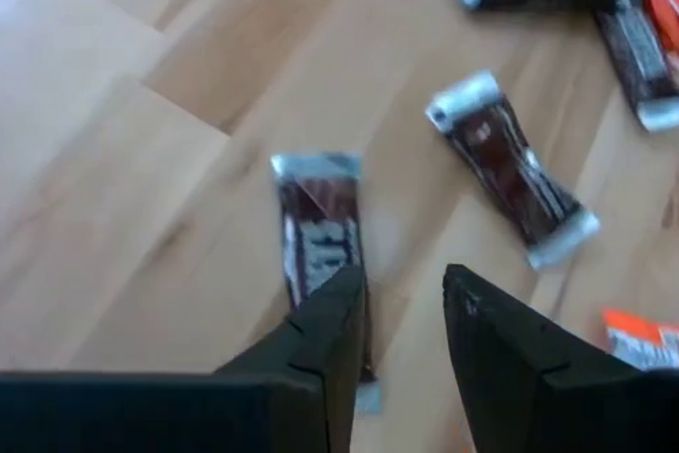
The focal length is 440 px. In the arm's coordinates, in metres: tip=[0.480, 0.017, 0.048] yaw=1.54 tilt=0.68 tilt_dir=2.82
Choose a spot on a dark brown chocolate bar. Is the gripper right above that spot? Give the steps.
Dark brown chocolate bar: pixel (469, 111)
Spot straight below the gripper: (362, 306)
Error right in the image ≈ 0.040 m
Error up in the image ≈ 0.075 m
Image right, in the arm's axes = (cos(yaw), sin(yaw)) = (cos(1.54), sin(1.54)) = (0.031, 1.000)
Image up, in the arm's axes = (-sin(yaw), cos(yaw)) = (-1.000, 0.031)
Move = error right * image right + error up * image up = 0.040 * (0.031, 1.000) + 0.075 * (-1.000, 0.031) = (-0.074, 0.042) m
Goal = tip + move = (0.480, 0.017) + (-0.074, 0.042) = (0.406, 0.059) m
Length of the move = sqrt((-0.074)^2 + 0.042^2) = 0.085 m
Lined up (within 0.02 m)? 0.085 >= 0.02, so no
